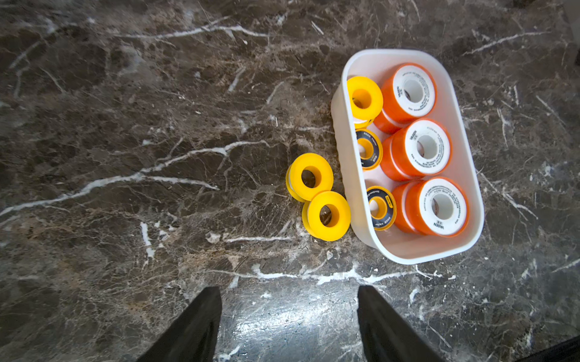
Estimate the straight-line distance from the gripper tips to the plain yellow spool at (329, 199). The plain yellow spool at (329, 199) is 171 mm away.
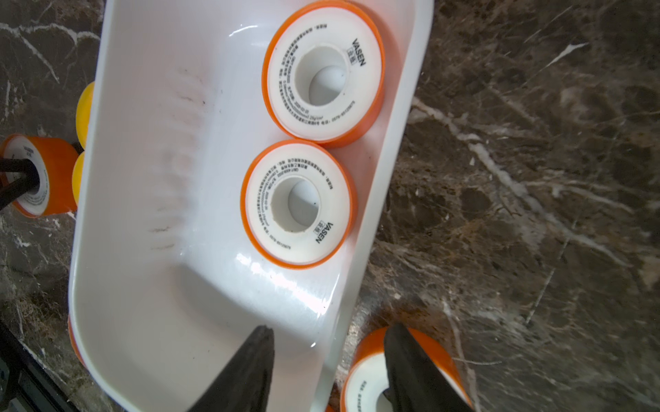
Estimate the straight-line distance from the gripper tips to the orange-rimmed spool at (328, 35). The orange-rimmed spool at (328, 35) is 141 mm away.
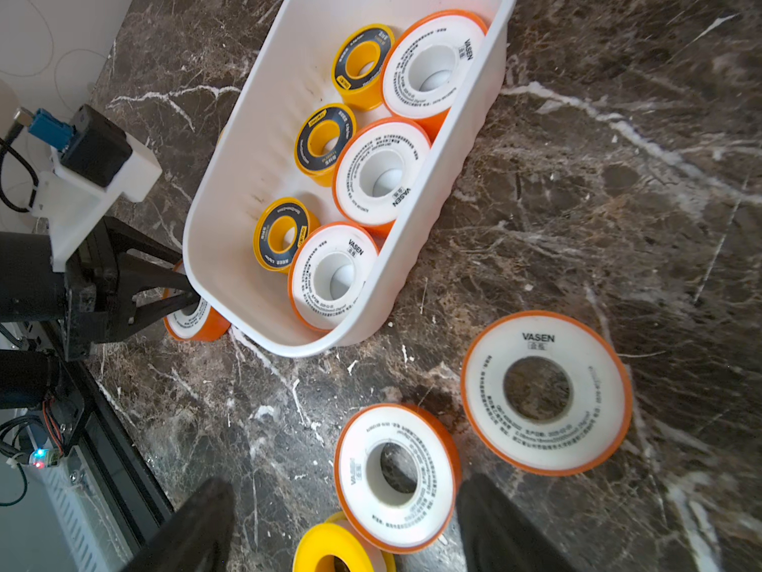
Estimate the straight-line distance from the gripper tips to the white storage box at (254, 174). The white storage box at (254, 174) is 240 mm away.
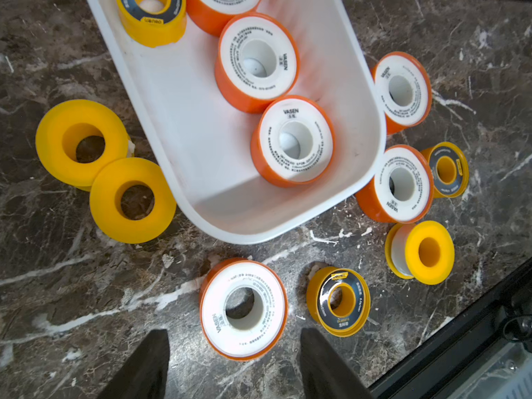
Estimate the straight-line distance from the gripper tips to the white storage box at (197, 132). The white storage box at (197, 132) is 158 mm away.
